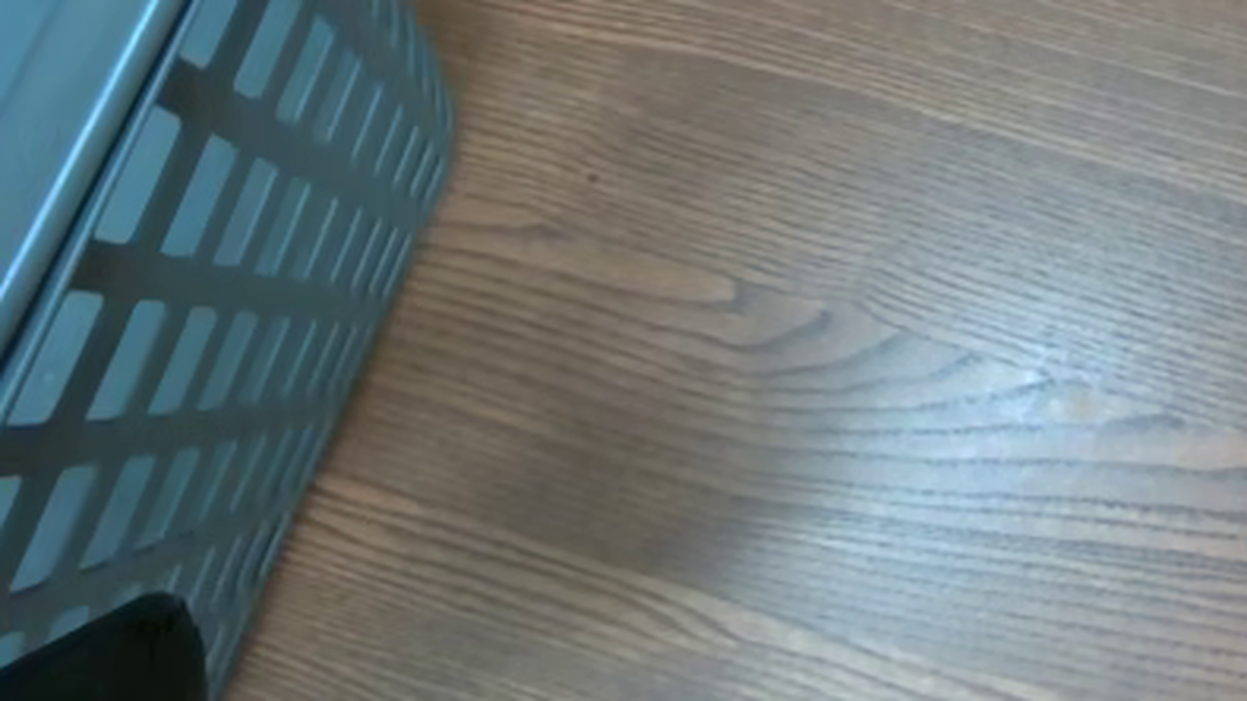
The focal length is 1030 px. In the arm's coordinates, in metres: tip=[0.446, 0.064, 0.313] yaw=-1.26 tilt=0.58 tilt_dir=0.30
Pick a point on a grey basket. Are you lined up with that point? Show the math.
Grey basket: at (83, 115)
Where the gripper would land: (718, 473)
Gap right in the image ≈ -0.094 m
Gap up in the image ≈ 0.066 m
Image right, in the arm's axes = (cos(yaw), sin(yaw)) = (cos(-1.26), sin(-1.26)) = (0.306, -0.952)
Image up, in the arm's axes = (-sin(yaw), cos(yaw)) = (0.952, 0.306)
Move = gap right × image right + gap up × image up = -0.094 × (0.306, -0.952) + 0.066 × (0.952, 0.306) = (0.034, 0.110) m
Goal = tip + move = (0.446, 0.064) + (0.034, 0.110) = (0.480, 0.174) m
Distance to move = √(0.034² + 0.110²) = 0.115 m
Lined up (within 0.02 m)? 0.115 ≥ 0.02, so no
